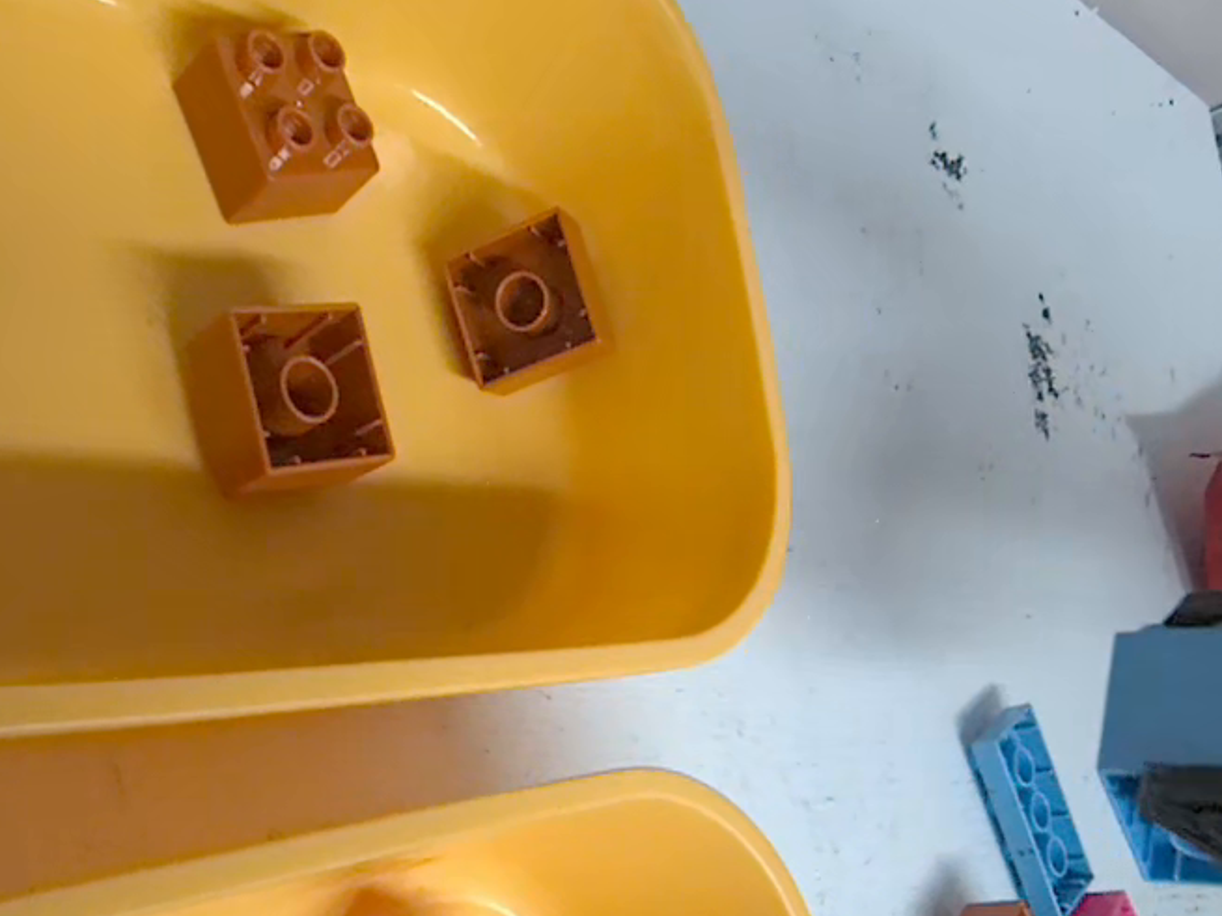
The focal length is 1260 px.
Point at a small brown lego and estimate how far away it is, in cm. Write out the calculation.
Position in the image: (275, 116)
Edges: (199, 151), (350, 92)
Apparent size = √((350 − 199)² + (151 − 92)²) = 162 px
Physical size ≈ 3.5 cm
Distance = focal length × physical size / apparent size = 1260 × 3.5 / 162 = 27.2 cm
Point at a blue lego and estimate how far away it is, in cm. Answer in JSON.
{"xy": [1196, 676], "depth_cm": 28.9}
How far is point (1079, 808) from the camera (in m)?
0.480
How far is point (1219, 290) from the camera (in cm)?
70.9
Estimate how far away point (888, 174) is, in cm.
48.4
